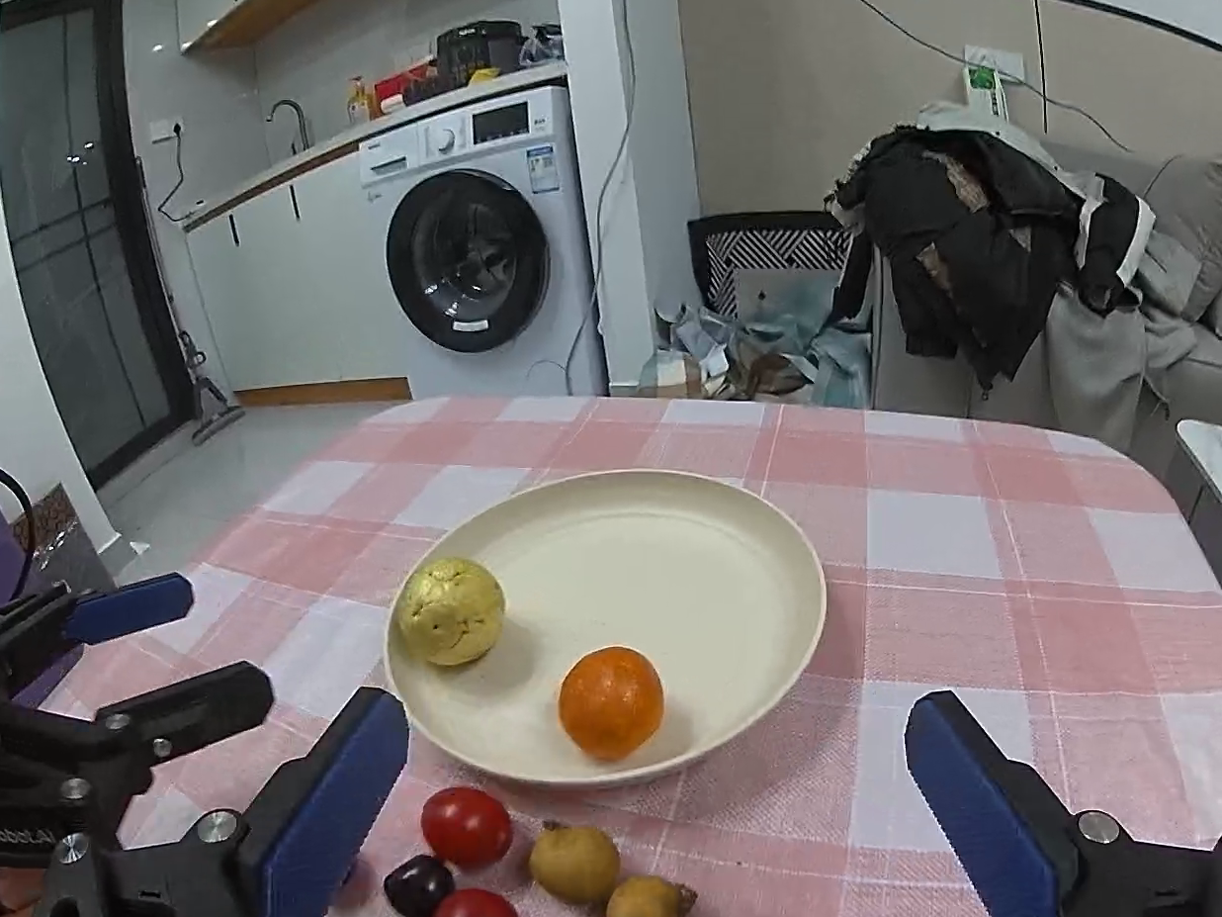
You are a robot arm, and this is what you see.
Is a gripper opening of 9.4 cm wide enough to fit around the orange at (610, 702)? Yes
If the robot picked up the cream plate at (689, 539), which horizontal direction would it need to carry it to reach the dark plum? left
Considering only the image's vertical axis, to reach the cream plate at (689, 539), which way does the orange at (610, 702) need to move? up
If the dark plum is the reference, is the green-yellow fruit at (449, 598) closer to the camera or farther away? farther
does moving the cream plate at (689, 539) to the orange at (610, 702) mean bringing it closer to the camera or farther from the camera? closer
Where the dark plum is the reference, is the orange at (610, 702) right or left of it in the photo? right
Horizontal direction for moving the green-yellow fruit at (449, 598) to the cream plate at (689, 539)? (left/right) right
